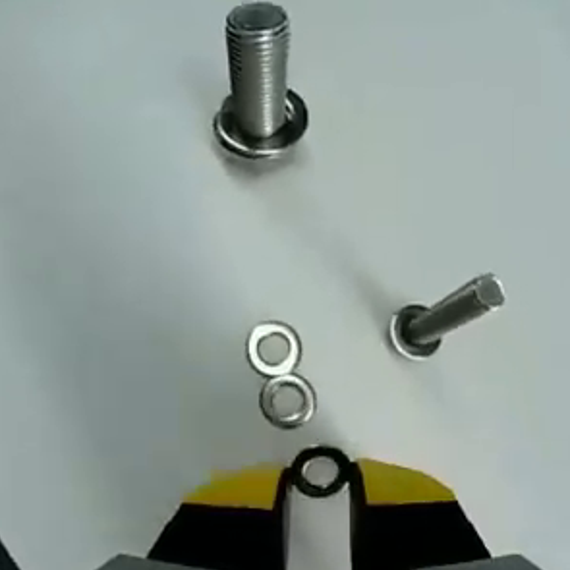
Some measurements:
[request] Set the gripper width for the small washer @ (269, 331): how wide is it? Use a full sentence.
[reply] A gripper closing on the small washer @ (269, 331) needs an opening of about 0.7 inches.
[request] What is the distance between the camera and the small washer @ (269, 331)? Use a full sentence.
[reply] Along the camera's viewing axis, the small washer @ (269, 331) is 5.8 inches out.
